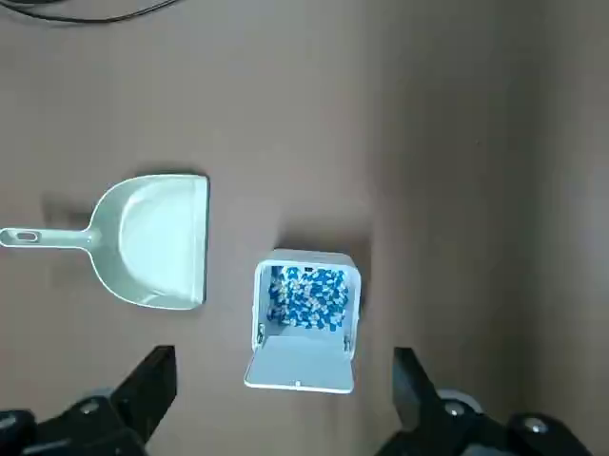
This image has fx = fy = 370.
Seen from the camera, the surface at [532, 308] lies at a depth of 63.2cm.
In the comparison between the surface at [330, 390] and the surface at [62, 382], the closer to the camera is the surface at [330, 390].
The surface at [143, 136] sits 62.2cm from the camera.
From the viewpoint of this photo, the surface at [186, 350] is 67.1cm away.
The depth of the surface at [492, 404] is 65.7cm.
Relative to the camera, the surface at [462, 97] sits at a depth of 59.2cm.
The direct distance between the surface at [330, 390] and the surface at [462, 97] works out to 49.0cm.
